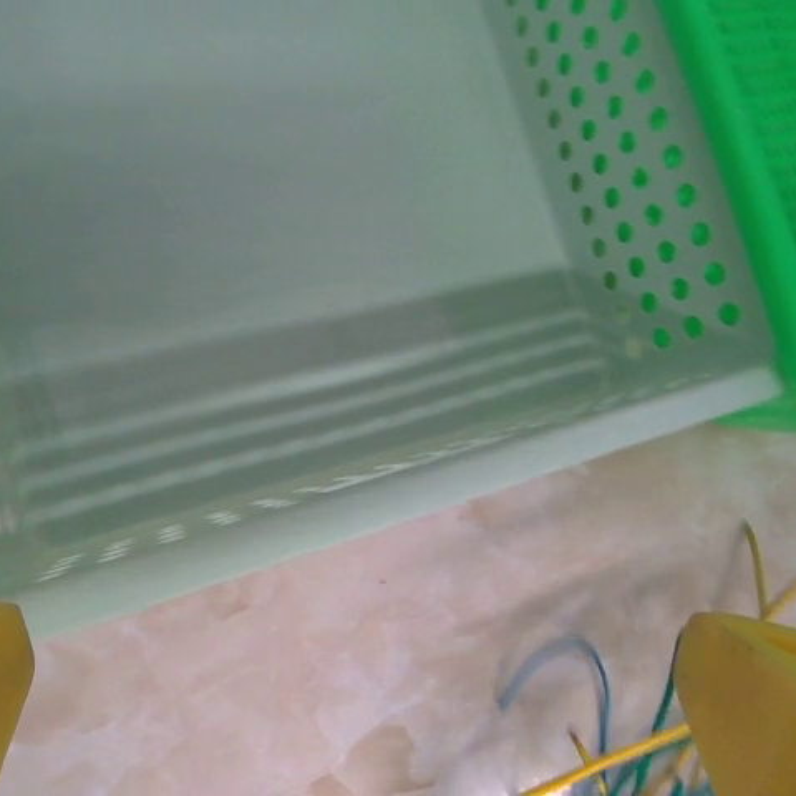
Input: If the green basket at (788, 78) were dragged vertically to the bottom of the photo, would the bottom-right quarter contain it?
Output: Yes.
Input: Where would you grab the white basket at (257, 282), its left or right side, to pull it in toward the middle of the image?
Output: Right.
